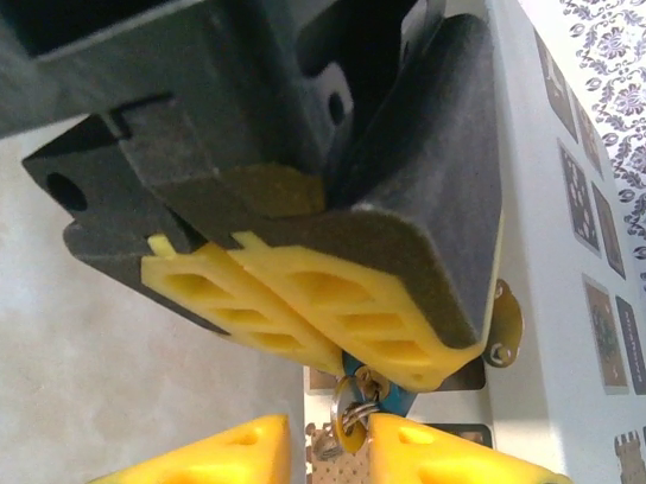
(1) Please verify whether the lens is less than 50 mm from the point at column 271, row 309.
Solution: No
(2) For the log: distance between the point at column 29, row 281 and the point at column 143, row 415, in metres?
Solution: Approximately 0.05 m
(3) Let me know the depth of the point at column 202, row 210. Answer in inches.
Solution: Approximately 2 in
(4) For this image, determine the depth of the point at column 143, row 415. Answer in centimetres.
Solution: Approximately 14 cm
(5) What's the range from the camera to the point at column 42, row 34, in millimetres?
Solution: Approximately 39 mm
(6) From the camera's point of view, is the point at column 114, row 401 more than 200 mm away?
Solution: No
